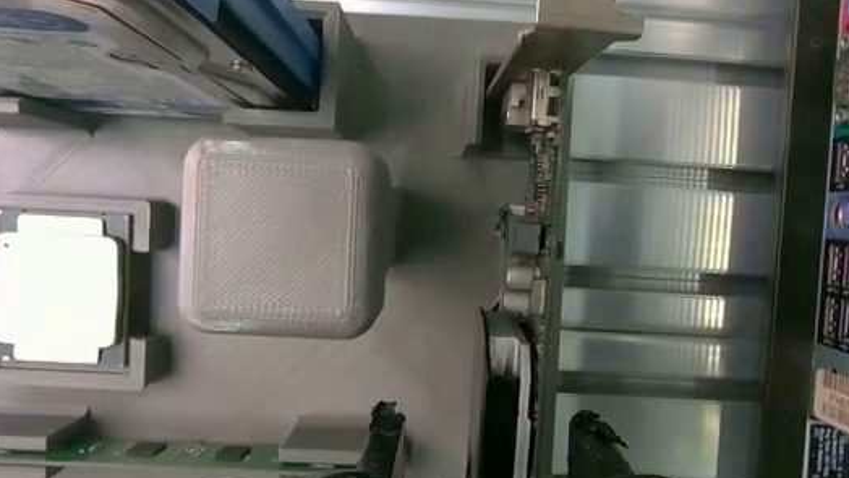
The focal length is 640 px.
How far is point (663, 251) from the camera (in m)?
0.240
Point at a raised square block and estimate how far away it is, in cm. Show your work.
Pixel: (281, 237)
Opposite edges: (282, 335), (290, 138)
Apparent size = √((290 − 282)² + (335 − 138)²) = 197 px
Actual size ≈ 2.8 cm
Depth = focal length × actual size ÷ apparent size = 640 × 2.8 ÷ 197 = 9.1 cm
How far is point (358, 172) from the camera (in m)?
0.091
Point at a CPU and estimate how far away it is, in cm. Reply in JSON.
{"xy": [55, 295], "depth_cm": 21.3}
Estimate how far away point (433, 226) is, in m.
0.232
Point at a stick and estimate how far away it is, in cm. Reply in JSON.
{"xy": [151, 451], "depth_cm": 21.4}
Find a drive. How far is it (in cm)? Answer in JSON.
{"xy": [55, 49], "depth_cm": 13.5}
